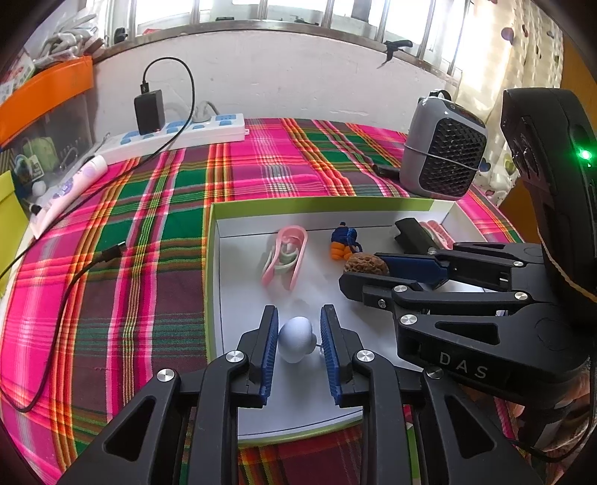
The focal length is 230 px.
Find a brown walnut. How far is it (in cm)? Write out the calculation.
Pixel: (366, 264)
Opposite edges: (345, 261), (386, 265)
Span in pixels = sqrt((386 - 345)**2 + (265 - 261)**2) = 41 px
Actual span ~ 2.8 cm
Depth = focal length * actual span / span in pixels = 230 * 2.8 / 41 = 15.7 cm
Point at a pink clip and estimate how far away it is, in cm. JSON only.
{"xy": [285, 257], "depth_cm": 15.2}
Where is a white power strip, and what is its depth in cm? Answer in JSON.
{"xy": [214, 133], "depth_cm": 28.4}
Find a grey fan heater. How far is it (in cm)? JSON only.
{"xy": [443, 149], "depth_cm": 20.4}
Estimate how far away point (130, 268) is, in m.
0.146
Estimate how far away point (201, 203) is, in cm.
20.1
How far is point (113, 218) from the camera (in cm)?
17.7
